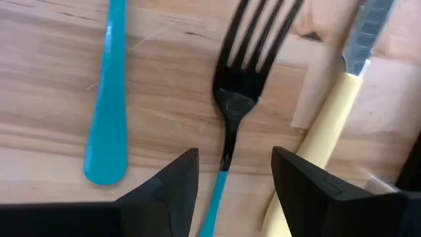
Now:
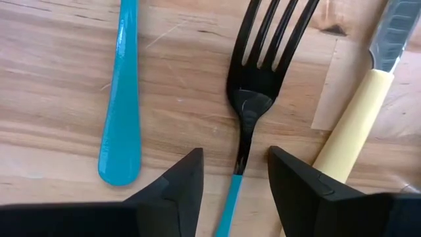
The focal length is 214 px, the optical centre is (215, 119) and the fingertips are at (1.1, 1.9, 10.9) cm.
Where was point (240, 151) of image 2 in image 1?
[225, 149]
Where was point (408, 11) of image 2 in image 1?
[378, 17]
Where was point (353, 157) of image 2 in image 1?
[327, 152]
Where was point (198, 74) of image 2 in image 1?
[185, 74]
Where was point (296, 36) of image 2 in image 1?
[278, 41]
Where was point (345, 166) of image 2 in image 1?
[320, 160]
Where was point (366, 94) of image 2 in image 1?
[339, 95]
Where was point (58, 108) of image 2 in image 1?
[42, 107]
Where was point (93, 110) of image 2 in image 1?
[78, 110]
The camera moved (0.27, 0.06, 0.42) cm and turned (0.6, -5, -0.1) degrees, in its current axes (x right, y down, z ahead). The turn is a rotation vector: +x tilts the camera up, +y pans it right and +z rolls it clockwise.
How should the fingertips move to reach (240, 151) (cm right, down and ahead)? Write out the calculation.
In image 1: (225, 149)
Lens distortion: small
With the camera's turn undone = (225, 149) rotated by (-0.6, 5, 0.1) degrees = (244, 152)
Shift in x = 244 − 240 = 4 px, too small to triangulate
Depth ≈ 10.8 cm
Right of the camera = (x − centre x) × depth ÷ focal length = (240 − 215) × 10.8 ÷ 214 = 1.3 cm
Down from the camera = (y − centre y) × depth ÷ focal length = (151 − 119) × 10.8 ÷ 214 = 1.6 cm
From the fingertips = (right, down, depth) − fingertips = (1.3, 1.6, 10.8) − (1.1, 1.9, 10.9) = (0.2, -0.3, -0.1) cm
If I closed now, would that point be between the fingertips? yes
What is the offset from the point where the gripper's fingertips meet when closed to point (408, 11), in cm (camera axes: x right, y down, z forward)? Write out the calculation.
In image 1: (378, 17)
Lens distortion: small
With the camera's turn undone = (378, 17) rotated by (-0.6, 5, 0.1) degrees = (409, 13)
Shift in y = 13 − 11 = 2 px, too small to triangulate
Depth ≈ 9.2 cm
Right of the camera = (x − centre x) × depth ÷ focal length = (408 − 215) × 9.2 ÷ 214 = 8.3 cm
Down from the camera = (y − centre y) × depth ÷ focal length = (11 − 119) × 9.2 ÷ 214 = -4.6 cm
From the fingertips = (right, down, depth) − fingertips = (8.3, -4.6, 9.2) − (1.1, 1.9, 10.9) = (7.2, -6.5, -1.7) cm
If I closed now, would that point be between the fingertips? no
